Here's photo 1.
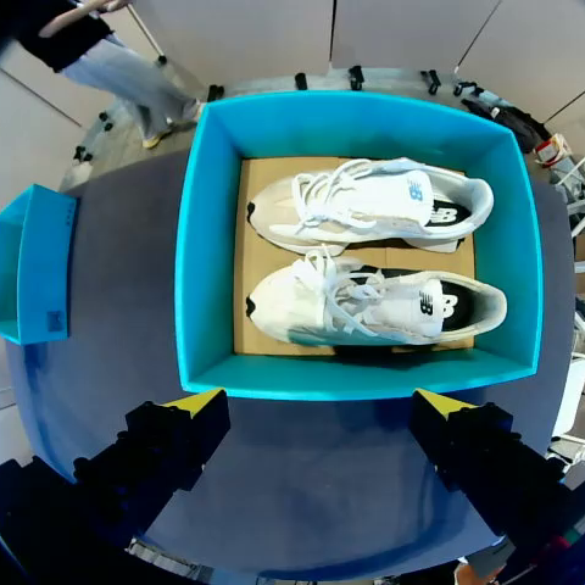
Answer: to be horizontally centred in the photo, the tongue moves left.
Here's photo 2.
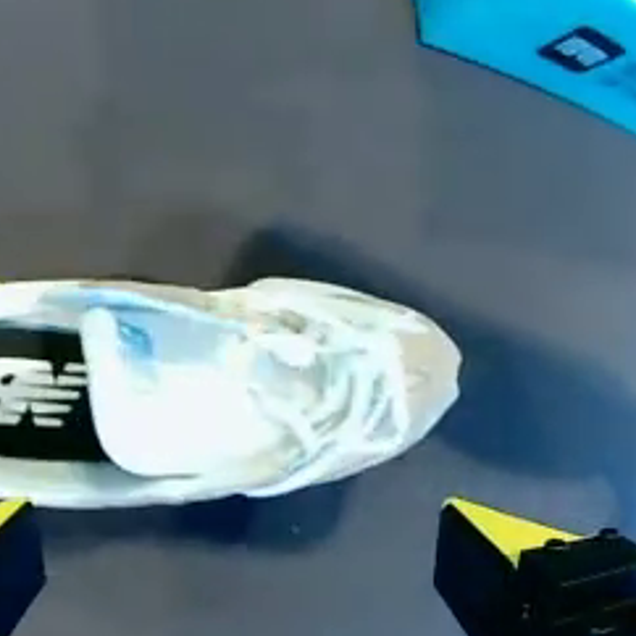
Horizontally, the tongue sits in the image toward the left.
